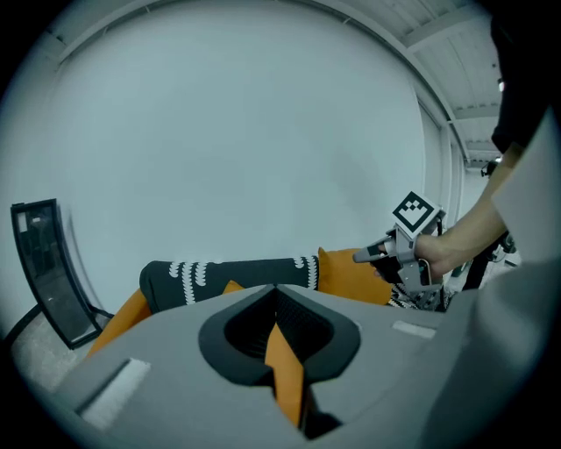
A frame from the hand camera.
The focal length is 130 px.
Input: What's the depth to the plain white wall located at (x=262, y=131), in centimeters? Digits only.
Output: 53.6
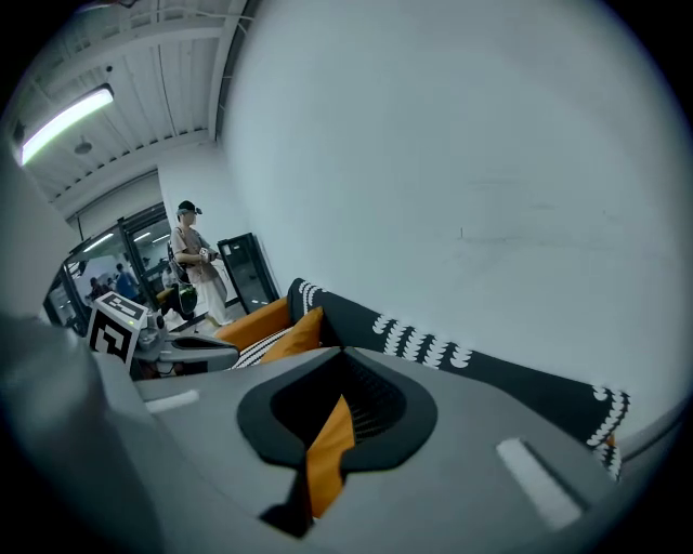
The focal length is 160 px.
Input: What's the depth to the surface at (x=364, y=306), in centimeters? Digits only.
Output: 66.0
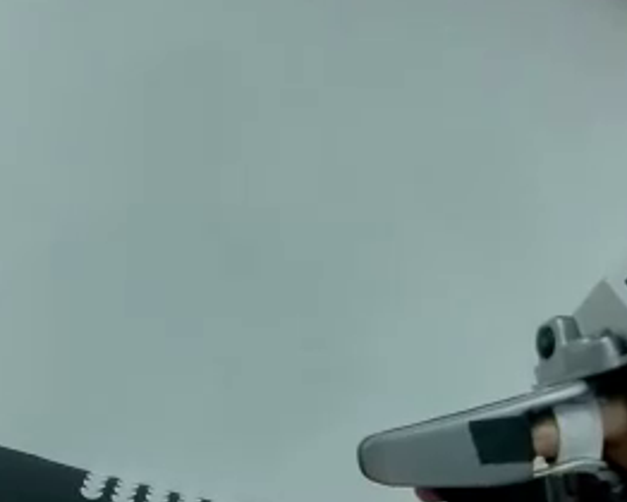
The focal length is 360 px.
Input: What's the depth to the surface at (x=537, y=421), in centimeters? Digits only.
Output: 12.9
